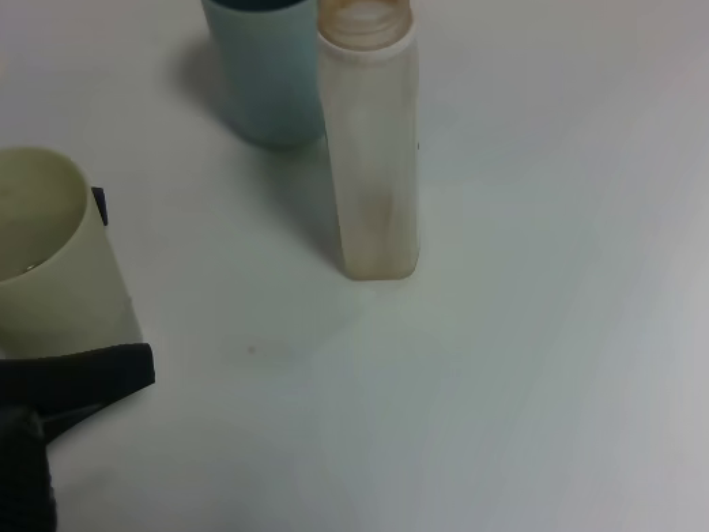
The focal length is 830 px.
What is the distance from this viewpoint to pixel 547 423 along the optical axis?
1.176 ft

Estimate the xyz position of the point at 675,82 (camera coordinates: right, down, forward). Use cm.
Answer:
(19.3, -11.0, 49.7)

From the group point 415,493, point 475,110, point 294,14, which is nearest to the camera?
point 415,493

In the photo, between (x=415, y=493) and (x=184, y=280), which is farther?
(x=184, y=280)

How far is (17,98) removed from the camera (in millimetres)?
502

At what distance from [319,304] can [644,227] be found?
17.3 cm

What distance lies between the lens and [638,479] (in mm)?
341

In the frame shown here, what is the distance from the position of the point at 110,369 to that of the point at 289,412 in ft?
0.281

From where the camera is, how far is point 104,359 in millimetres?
312

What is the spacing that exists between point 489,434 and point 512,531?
4.3cm

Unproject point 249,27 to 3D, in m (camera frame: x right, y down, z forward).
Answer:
(-0.050, -0.115, 0.405)

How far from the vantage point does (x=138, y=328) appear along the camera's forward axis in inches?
15.31

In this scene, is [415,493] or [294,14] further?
[294,14]

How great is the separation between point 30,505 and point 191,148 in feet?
1.234

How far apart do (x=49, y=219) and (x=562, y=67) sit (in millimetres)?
317

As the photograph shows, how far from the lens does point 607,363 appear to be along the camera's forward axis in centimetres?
37.6

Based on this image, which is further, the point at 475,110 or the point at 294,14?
the point at 475,110

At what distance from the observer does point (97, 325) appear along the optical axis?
340mm

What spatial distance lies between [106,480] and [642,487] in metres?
0.221

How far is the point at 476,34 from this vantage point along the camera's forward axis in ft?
1.742

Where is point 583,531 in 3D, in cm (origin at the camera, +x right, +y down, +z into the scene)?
(9.1, 10.5, 32.9)

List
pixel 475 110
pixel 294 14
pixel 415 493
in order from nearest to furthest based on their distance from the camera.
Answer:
pixel 415 493, pixel 294 14, pixel 475 110

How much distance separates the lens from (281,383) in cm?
37.5
